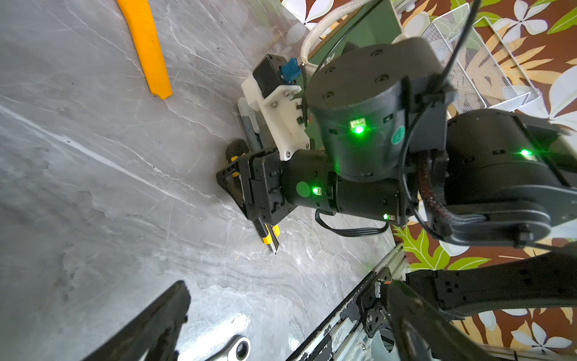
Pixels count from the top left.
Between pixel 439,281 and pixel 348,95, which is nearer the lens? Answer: pixel 348,95
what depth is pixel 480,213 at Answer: 120 mm
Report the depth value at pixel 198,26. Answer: 313 mm
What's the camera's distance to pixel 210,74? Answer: 304 mm
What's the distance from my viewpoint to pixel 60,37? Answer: 186 mm
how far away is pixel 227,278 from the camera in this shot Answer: 234 mm
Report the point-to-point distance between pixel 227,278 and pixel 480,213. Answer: 234 mm
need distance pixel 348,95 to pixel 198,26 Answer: 325 mm
